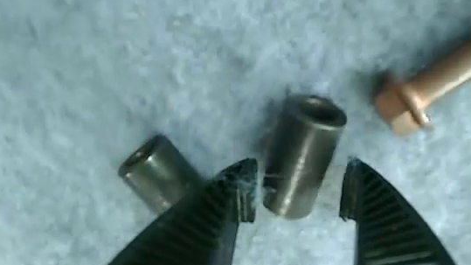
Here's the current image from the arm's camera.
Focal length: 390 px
To crop the dark sleeve @ <303, 149> out of this picture while leaving the bolt @ <461, 66> in, which edge, left or right, should the crop come from? Left.
A guess about which side of the dark sleeve @ <303, 149> the bolt @ <461, 66> is on turned out incorrect. Which side was guessed, left or right? Left.
